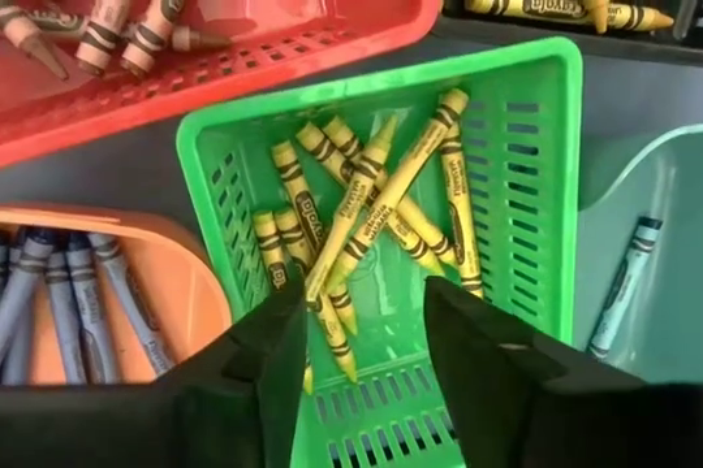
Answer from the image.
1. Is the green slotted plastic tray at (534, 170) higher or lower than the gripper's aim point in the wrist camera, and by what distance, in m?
up by 0.026
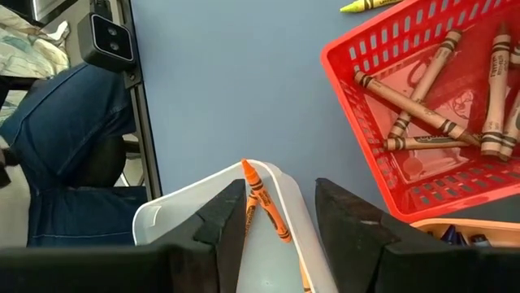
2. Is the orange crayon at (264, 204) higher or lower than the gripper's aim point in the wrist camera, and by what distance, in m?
down by 0.048
